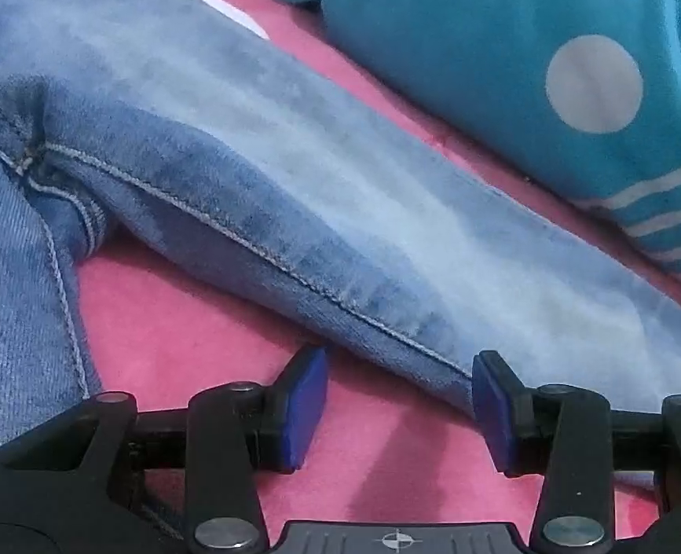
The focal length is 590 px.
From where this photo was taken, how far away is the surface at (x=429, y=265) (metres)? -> 0.218 m
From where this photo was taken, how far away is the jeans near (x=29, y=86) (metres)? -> 0.150 m
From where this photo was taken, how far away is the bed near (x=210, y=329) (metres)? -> 0.162 m
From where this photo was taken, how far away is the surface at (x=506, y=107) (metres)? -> 0.336 m
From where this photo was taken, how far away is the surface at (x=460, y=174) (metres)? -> 0.308 m
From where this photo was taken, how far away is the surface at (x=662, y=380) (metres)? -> 0.251 m
